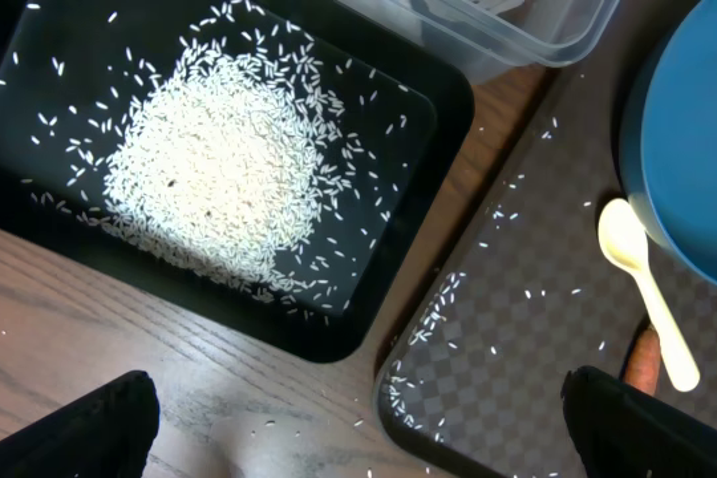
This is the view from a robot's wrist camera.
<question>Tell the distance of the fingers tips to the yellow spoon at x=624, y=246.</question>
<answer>About 27.1 cm.</answer>
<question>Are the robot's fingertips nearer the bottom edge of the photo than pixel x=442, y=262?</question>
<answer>Yes.</answer>
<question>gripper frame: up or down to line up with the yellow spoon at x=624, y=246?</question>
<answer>Down.</answer>
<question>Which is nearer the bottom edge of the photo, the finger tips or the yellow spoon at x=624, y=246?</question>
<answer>The finger tips.</answer>
